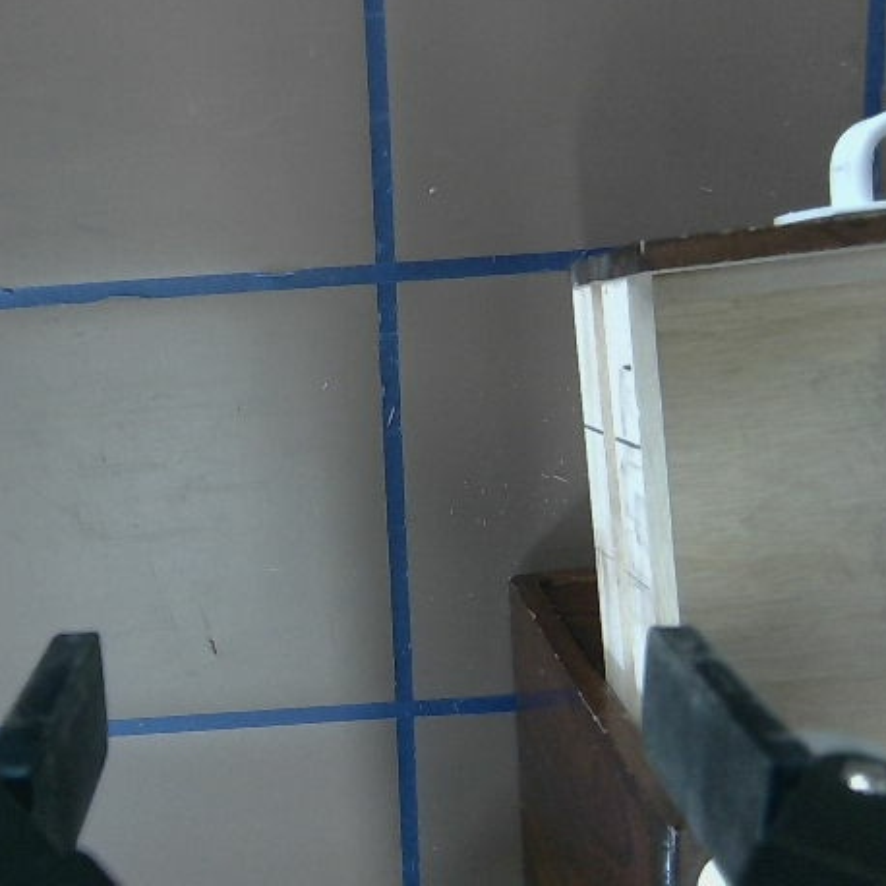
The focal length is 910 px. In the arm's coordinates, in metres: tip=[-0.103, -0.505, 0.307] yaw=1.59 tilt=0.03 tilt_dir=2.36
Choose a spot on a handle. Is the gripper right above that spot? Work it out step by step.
Handle: pixel (850, 175)
Going straight down, the gripper lands at: (332, 385)
Error right in the picture ~ 0.170 m
Error up in the picture ~ 0.090 m
Picture right, in the arm's axes = (cos(yaw), sin(yaw)) = (cos(1.59), sin(1.59)) = (-0.019, 1.000)
Picture up, in the arm's axes = (-sin(yaw), cos(yaw)) = (-1.000, -0.019)
Move = error right * picture right + error up * picture up = 0.170 * (-0.019, 1.000) + 0.090 * (-1.000, -0.019) = (-0.093, 0.168) m
New position = tip + move = (-0.103, -0.505) + (-0.093, 0.168) = (-0.196, -0.337) m
Length of the move = sqrt((-0.093)**2 + 0.168**2) = 0.192 m
Lined up (within 0.02 m)? 0.192 >= 0.02, so no
